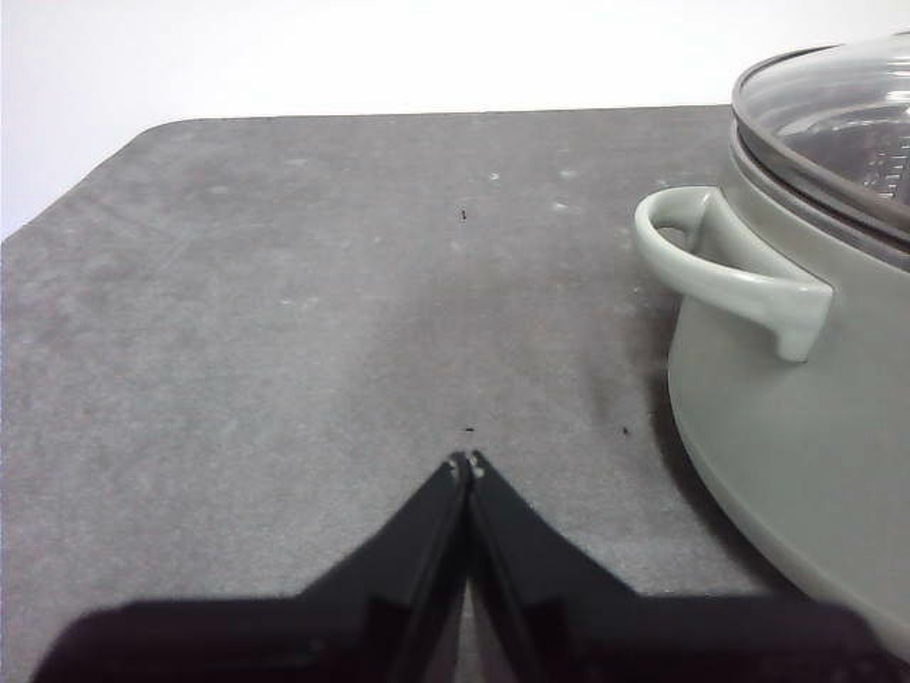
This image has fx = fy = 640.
Q1. The gripper needs to line up with the lid; what side-to-side move does that take, in cm?
A1. right by 16.3cm

Q2. How far in front of the end effector tip, along its axis, is the lid, in cm?
A2. ~17.7cm

Q3. wrist cam says up or down from the gripper axis for the lid?
A3. up

